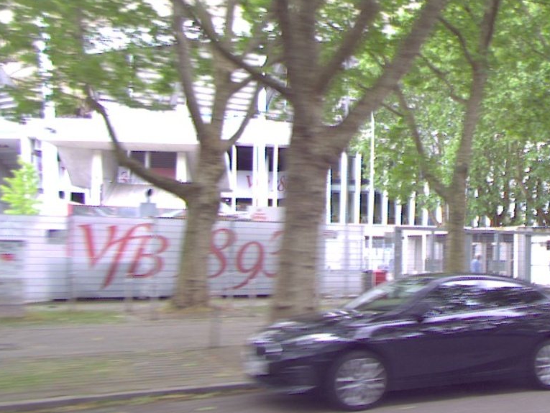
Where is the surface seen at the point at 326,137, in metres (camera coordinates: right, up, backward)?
(0.84, 1.05, -11.35)

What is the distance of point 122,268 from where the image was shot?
2333 cm

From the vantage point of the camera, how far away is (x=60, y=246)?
2275 cm

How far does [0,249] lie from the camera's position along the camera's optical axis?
16247 mm

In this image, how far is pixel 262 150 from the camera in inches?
3059

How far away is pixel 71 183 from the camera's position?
81277 mm

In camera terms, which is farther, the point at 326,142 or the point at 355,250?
the point at 355,250

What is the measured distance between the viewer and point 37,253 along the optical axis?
74.0 feet

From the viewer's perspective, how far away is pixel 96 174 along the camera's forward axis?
65195mm

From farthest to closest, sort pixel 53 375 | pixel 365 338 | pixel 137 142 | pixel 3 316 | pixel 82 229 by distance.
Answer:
pixel 137 142 → pixel 82 229 → pixel 3 316 → pixel 53 375 → pixel 365 338

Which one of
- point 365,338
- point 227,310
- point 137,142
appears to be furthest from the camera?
point 137,142

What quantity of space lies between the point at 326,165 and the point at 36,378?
5105 millimetres

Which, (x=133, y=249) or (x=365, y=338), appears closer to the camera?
(x=365, y=338)

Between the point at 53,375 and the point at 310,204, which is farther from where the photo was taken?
the point at 310,204

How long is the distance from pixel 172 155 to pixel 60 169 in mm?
16415

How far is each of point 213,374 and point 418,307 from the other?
118 inches

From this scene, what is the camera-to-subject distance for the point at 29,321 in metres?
14.9

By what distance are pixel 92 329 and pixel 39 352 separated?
2929 millimetres

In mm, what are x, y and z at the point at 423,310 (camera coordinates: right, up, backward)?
(1607, -1081, -7546)

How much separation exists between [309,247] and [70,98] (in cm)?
1390

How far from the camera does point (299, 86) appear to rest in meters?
11.0

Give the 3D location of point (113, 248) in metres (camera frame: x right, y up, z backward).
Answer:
(-4.93, -1.28, -23.27)

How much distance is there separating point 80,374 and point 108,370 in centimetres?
34
